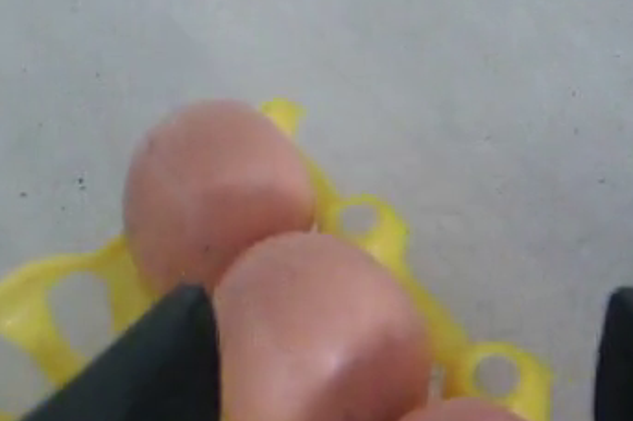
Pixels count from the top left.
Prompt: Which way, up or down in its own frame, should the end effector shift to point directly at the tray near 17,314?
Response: down

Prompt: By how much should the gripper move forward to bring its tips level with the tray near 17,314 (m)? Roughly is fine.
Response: 0.09

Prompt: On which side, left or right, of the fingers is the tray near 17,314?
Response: left

